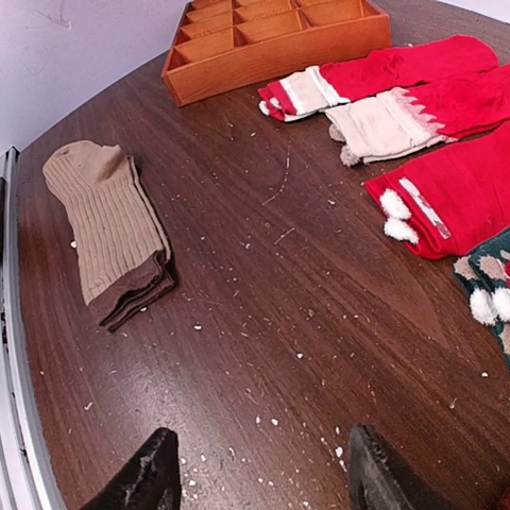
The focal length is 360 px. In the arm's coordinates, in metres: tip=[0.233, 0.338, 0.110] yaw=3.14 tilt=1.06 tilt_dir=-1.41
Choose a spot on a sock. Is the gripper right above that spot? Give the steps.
Sock: pixel (123, 247)
Spot straight below the gripper: (315, 459)
Offset right in the image: about -0.145 m
Offset up in the image: about 0.168 m
Image right, in the arm's axes = (cos(yaw), sin(yaw)) = (cos(3.14), sin(3.14)) = (-1.000, 0.002)
Image up, in the arm's axes = (-sin(yaw), cos(yaw)) = (-0.002, -1.000)
Move = offset right * image right + offset up * image up = -0.145 * (-1.000, 0.002) + 0.168 * (-0.002, -1.000) = (0.145, -0.168) m
New position = tip + move = (0.233, 0.338) + (0.145, -0.168) = (0.378, 0.170) m
Length of the move = sqrt(0.145^2 + (-0.168)^2) = 0.222 m
Lined up (within 0.02 m)? 0.222 >= 0.02, so no
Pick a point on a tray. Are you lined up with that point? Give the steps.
Tray: pixel (310, 36)
Spot straight below the gripper: (315, 459)
Offset right in the image: about 0.049 m
Offset up in the image: about 0.382 m
Image right, in the arm's axes = (cos(yaw), sin(yaw)) = (cos(3.14), sin(3.14)) = (-1.000, 0.002)
Image up, in the arm's axes = (-sin(yaw), cos(yaw)) = (-0.002, -1.000)
Move = offset right * image right + offset up * image up = 0.049 * (-1.000, 0.002) + 0.382 * (-0.002, -1.000) = (-0.050, -0.382) m
New position = tip + move = (0.233, 0.338) + (-0.050, -0.382) = (0.183, -0.044) m
Length of the move = sqrt((-0.050)^2 + (-0.382)^2) = 0.385 m
Lined up (within 0.02 m)? 0.385 >= 0.02, so no
